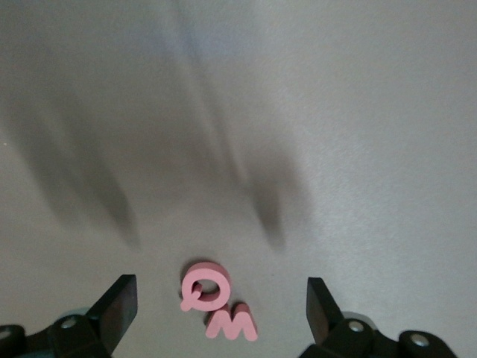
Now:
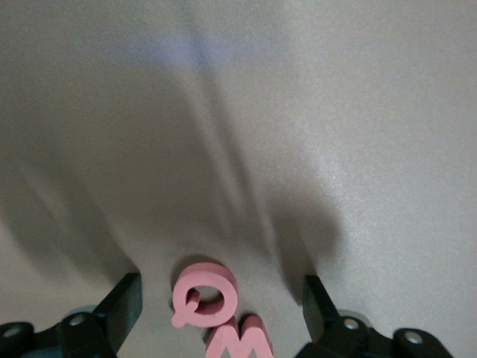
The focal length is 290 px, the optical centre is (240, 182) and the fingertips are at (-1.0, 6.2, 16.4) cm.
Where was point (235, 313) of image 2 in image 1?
[228, 301]
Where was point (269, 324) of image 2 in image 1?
[254, 311]
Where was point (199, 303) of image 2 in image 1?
[201, 292]
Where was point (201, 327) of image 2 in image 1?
[203, 311]
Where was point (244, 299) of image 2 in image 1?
[235, 290]
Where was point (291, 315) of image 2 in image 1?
[272, 303]
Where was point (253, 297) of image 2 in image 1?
[242, 289]
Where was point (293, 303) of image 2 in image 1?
[273, 294]
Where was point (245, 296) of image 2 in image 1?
[236, 288]
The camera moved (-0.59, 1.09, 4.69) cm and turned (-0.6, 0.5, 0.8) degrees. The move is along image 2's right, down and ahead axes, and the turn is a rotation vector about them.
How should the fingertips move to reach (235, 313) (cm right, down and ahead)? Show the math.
Same point in image 1: (228, 301)
Lens distortion: small
Corrected for the turn = (228, 301) rotated by (0.6, -0.5, -0.8) degrees = (227, 298)
Shift in y = 298 - 313 = -15 px
Pixels from centre = 298 - 182 = 116 px
Depth = (focal length × move down - pixels from centre × move ahead) / shift = (290 × 1.09 - 116 × 4.69) / (-15) = (316.1 - 544.04) / (-15) = -227.94 / (-15) = 15.2 cm
Right of the camera = (x - centre x) × depth / focal length = (235 - 240) × 15.2 / 290 = -0.3 cm
Down from the camera = (y - centre y) × depth / focal length = (313 - 182) × 15.2 / 290 = 6.9 cm
From the fingertips = (right, down, depth) - fingertips = (-0.3, 6.9, 15.2) - (-1.0, 6.2, 16.4) = (0.7, 0.7, -1.2) cm
Between the fingers? yes
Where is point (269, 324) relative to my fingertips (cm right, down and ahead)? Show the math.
Same point in image 1: (254, 311)
Lens distortion: small
Corrected for the turn = (254, 311) rotated by (0.6, -0.5, -0.8) degrees = (253, 307)
Shift in y = 307 - 324 = -17 px
Pixels from centre = 307 - 182 = 125 px
Depth = (focal length × move down - pixels from centre × move ahead) / shift = (290 × 1.09 - 125 × 4.69) / (-17) = (316.1 - 586.25) / (-17) = -270.15 / (-17) = 15.9 cm
Right of the camera = (x - centre x) × depth / focal length = (269 - 240) × 15.9 / 290 = 1.6 cm
Down from the camera = (y - centre y) × depth / focal length = (324 - 182) × 15.9 / 290 = 7.8 cm
From the fingertips = (right, down, depth) - fingertips = (1.6, 7.8, 15.9) - (-1.0, 6.2, 16.4) = (2.6, 1.6, -0.5) cm
Between the fingers? maybe
